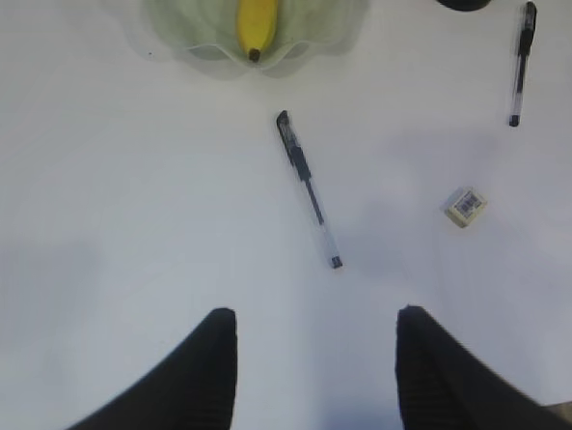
Please give the horizontal and the vertical move that line up the jaws with the banana seen at (256, 23).
1) 5.1 cm left / 8.0 cm up
2) 5.1 cm left / 8.0 cm down
3) 5.1 cm right / 8.0 cm up
4) 5.1 cm right / 8.0 cm down
-> 1)
Tell me whether the jaws would still fall short of the plate seen at (318, 40) once pushed 60 cm along their axis.
1) No
2) Yes
-> 1)
Where is the plate seen at (318, 40) vertically relative to where my hand is pointing, in the wrist camera image?
1) 6.6 cm up
2) 6.6 cm down
-> 1)
Give me the side offset to the plate seen at (318, 40), measured from the fingertips.
-> 0.4 cm right.
remaining fingertip advance to the banana seen at (256, 23)?
1) 68.2 cm
2) 34.4 cm
3) 135.1 cm
4) 267.8 cm
-> 2)
right shift needed to reach the eraser seen at (465, 205)?
1) No
2) Yes
-> 2)
